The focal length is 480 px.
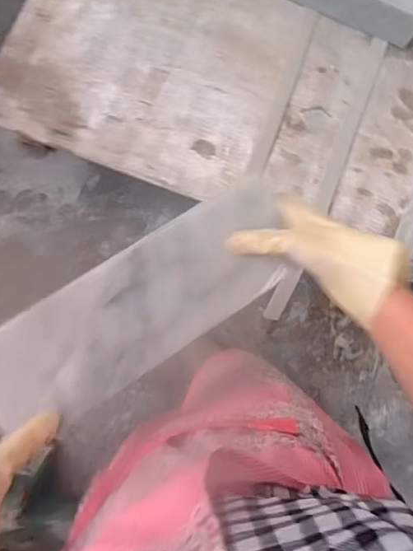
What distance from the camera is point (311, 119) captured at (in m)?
0.99

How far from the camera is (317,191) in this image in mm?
990

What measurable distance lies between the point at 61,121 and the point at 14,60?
0.530 feet

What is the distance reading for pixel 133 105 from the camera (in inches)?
38.69

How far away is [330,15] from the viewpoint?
98.9 cm

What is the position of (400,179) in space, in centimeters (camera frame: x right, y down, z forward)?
(42.9, -21.4, 99.9)

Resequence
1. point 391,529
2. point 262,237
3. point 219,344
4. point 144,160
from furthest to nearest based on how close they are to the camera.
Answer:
point 219,344
point 144,160
point 262,237
point 391,529

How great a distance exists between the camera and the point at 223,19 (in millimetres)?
1001

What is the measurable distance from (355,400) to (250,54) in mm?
872

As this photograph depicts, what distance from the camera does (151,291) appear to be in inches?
17.14

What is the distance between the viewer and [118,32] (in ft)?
3.24

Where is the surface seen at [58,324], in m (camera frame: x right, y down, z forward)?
(-0.125, 0.039, 0.431)

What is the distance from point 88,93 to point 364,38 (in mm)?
618

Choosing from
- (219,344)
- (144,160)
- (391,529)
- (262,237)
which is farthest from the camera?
(219,344)

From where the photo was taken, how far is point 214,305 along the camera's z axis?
17.77 inches

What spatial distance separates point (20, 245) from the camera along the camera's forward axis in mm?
1231

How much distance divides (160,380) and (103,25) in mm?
832

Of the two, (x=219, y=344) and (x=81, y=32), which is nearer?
(x=81, y=32)

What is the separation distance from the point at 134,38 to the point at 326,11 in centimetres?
42.4

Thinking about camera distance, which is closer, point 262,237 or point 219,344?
point 262,237

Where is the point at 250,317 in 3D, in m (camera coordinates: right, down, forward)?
(0.115, 0.100, 1.207)

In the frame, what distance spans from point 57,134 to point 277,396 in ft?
2.42
